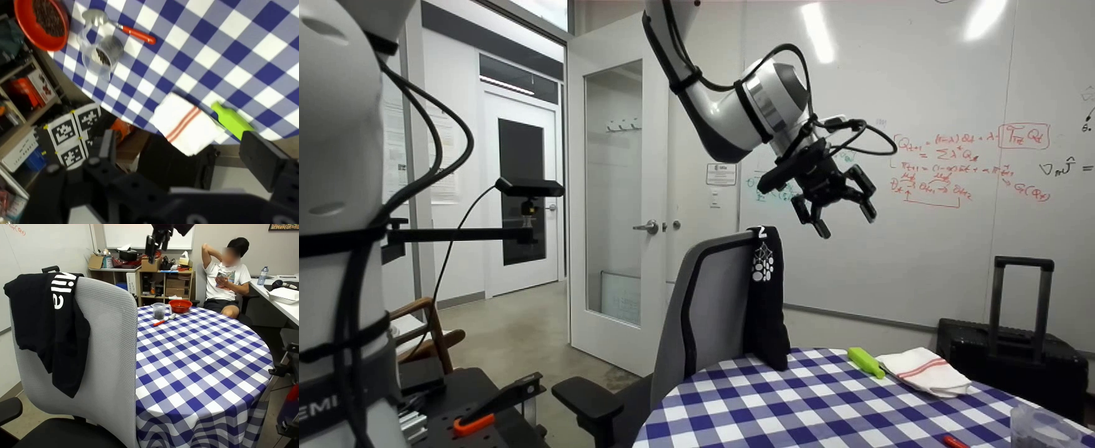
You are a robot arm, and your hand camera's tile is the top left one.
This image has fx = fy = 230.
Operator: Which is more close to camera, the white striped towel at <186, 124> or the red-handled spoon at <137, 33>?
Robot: The red-handled spoon
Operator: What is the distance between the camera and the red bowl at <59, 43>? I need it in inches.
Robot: 25.4 in
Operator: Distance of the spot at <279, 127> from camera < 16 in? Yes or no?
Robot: No
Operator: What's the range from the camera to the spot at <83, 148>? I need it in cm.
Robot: 201.1 cm
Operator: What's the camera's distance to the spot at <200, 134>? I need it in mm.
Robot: 647 mm
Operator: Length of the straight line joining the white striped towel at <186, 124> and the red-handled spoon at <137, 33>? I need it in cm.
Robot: 27.6 cm
